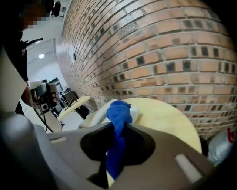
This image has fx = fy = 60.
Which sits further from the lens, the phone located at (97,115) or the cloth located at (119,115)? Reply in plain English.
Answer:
Farther: the phone
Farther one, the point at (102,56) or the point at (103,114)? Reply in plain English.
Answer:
I think the point at (102,56).
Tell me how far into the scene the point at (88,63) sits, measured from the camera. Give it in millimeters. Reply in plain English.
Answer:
Approximately 516 mm.
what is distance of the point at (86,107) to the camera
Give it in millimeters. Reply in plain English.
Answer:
The camera is 2068 mm from the point at (86,107).
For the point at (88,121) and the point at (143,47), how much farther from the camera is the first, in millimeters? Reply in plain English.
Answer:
By about 122 mm.
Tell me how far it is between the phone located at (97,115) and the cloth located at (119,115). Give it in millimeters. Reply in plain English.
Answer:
About 172 mm, straight-line.
